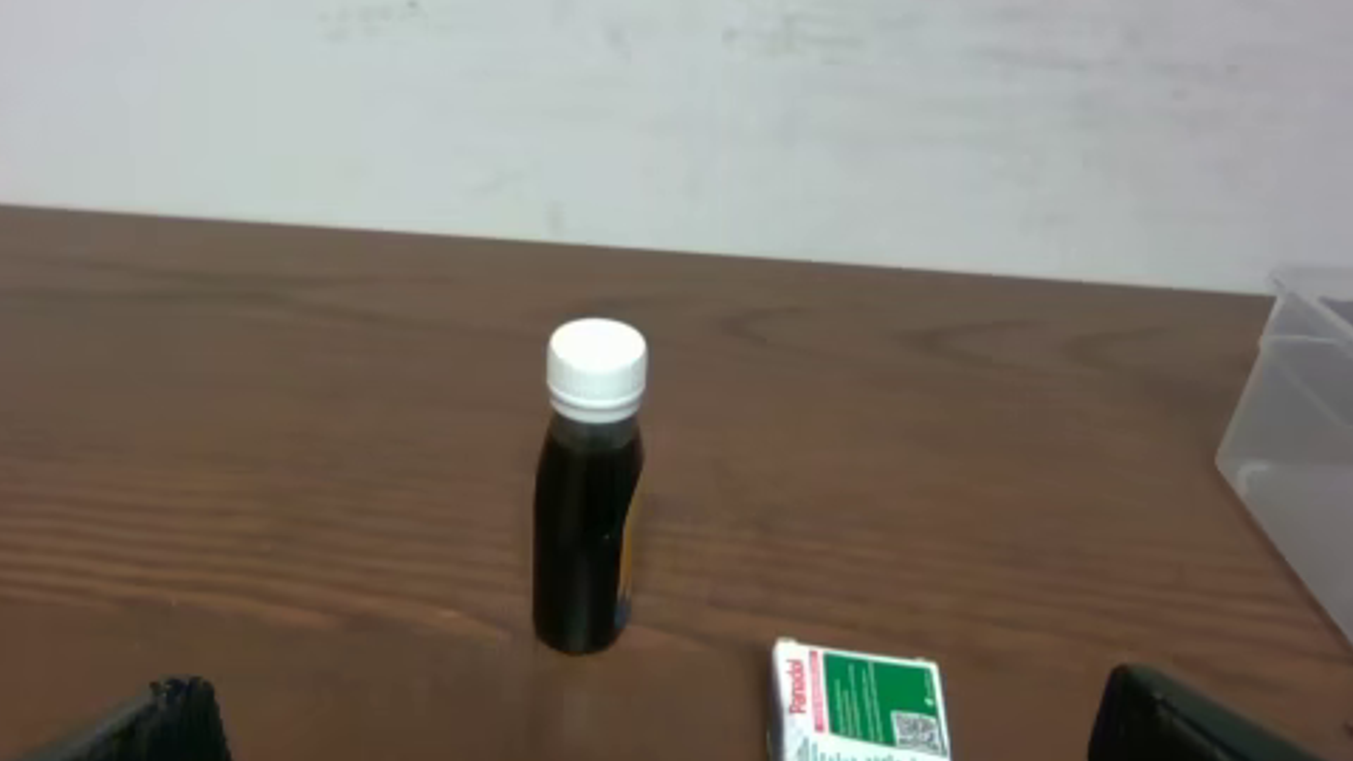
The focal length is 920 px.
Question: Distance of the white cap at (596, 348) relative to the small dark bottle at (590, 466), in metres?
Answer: 0.037

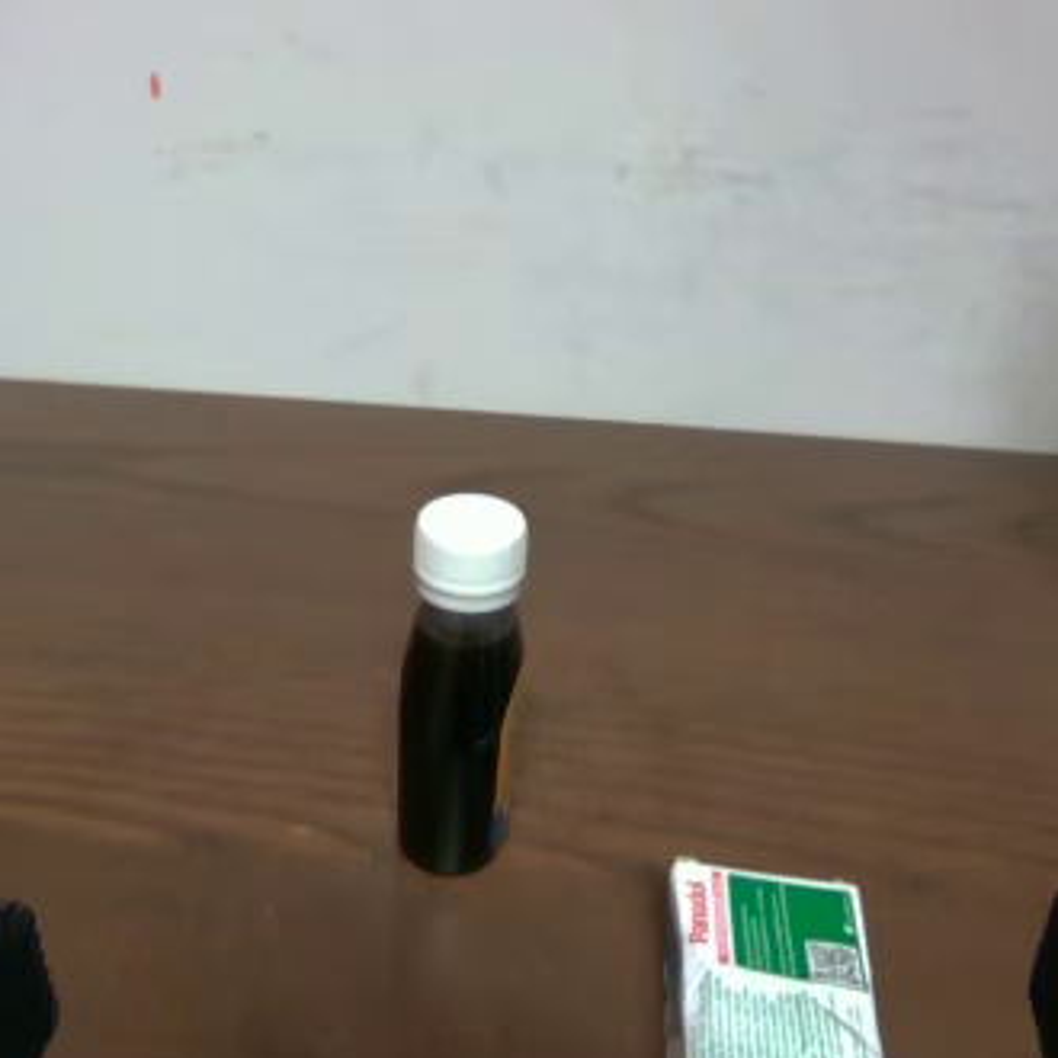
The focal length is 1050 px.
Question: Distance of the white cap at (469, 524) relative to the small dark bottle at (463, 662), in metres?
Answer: 0.038

